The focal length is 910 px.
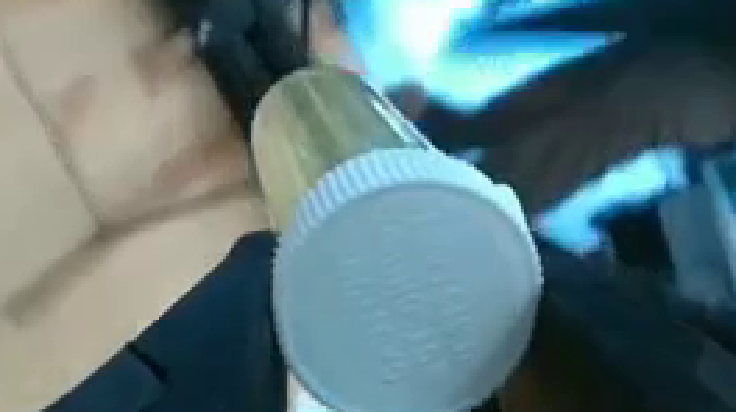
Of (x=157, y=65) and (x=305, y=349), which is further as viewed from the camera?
(x=157, y=65)

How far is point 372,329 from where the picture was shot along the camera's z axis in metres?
0.088

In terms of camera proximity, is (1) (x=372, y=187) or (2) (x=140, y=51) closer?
(1) (x=372, y=187)

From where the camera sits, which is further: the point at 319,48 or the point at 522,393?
the point at 319,48

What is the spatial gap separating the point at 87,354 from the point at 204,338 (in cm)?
38.0

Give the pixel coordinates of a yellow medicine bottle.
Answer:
[349,137]

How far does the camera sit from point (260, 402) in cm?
7.6

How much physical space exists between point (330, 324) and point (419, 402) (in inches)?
0.48

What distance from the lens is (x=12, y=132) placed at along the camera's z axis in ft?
1.222

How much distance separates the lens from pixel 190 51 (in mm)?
557

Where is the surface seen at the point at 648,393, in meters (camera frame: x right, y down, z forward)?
(0.020, 0.014, 0.070)

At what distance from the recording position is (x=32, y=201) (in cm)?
37.2

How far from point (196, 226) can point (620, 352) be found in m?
0.460

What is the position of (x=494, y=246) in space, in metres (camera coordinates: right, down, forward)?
(0.012, 0.004, 0.088)

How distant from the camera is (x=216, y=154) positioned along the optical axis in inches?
21.74

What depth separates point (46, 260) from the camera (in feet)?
1.221

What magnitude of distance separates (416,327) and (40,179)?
326 mm

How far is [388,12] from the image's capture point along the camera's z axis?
261.2 centimetres
